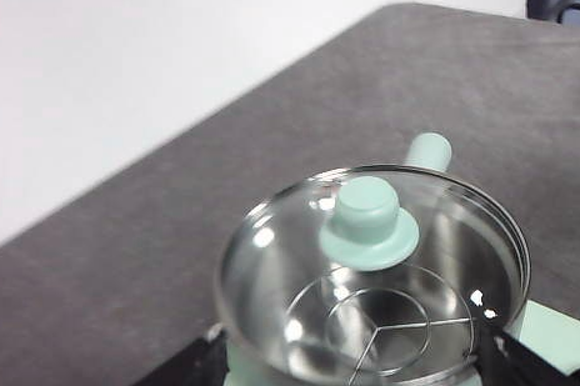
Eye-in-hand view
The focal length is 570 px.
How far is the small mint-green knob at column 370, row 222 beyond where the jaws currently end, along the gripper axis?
13.9 centimeters

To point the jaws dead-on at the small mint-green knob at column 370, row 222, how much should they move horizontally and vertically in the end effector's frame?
Right by 0.8 centimeters; down by 2.8 centimeters

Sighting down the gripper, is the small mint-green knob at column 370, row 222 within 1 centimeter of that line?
No

